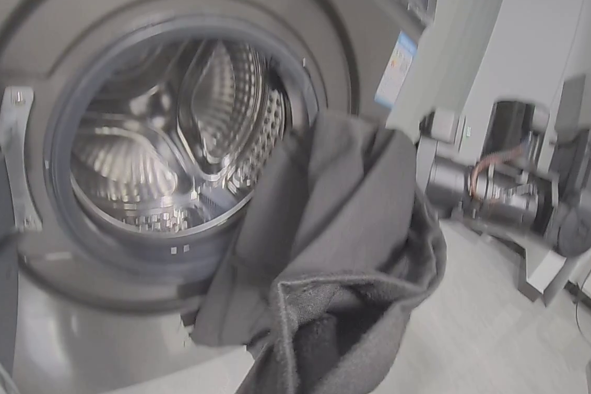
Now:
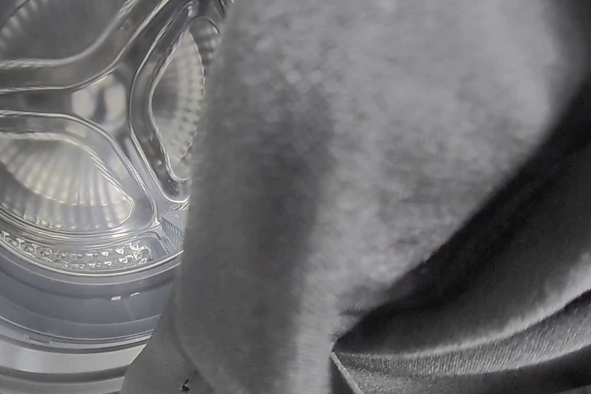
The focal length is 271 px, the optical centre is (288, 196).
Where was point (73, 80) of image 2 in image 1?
[130, 90]
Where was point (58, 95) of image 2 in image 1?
[118, 101]
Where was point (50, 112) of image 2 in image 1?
[112, 113]
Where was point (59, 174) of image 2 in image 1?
[121, 160]
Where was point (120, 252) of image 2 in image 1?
[166, 218]
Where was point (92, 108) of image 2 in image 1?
[144, 108]
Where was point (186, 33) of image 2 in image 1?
[219, 47]
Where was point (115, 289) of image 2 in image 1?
[173, 245]
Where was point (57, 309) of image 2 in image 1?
[140, 257]
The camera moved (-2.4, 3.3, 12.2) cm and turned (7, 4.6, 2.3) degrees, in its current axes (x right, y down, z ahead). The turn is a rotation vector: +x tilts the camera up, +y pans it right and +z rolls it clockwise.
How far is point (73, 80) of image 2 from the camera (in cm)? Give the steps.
Match in image 1: (130, 90)
Lens distortion: too large to triangulate
Depth by eye ~ 29.5 cm
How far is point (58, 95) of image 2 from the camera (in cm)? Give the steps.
Match in image 1: (118, 101)
Lens distortion: too large to triangulate
Depth by eye ~ 29.2 cm
